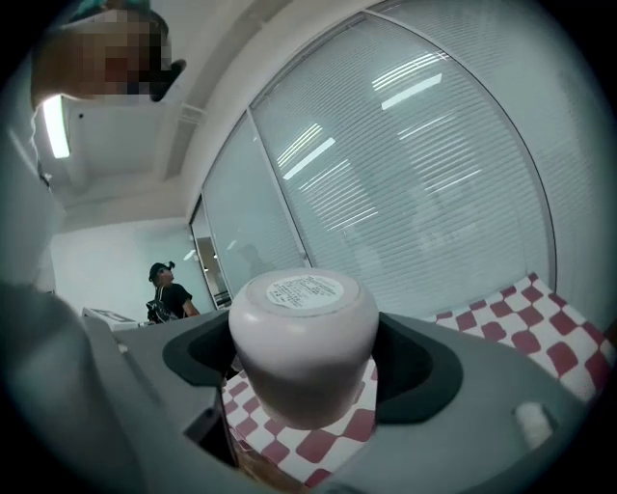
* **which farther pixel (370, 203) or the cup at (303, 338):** Pixel (370, 203).
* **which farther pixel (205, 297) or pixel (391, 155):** Pixel (205, 297).
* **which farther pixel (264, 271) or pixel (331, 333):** Pixel (264, 271).
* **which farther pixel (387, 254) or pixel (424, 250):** Pixel (387, 254).
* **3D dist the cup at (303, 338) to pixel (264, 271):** 98.3 centimetres.
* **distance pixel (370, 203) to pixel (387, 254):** 21.4 centimetres.
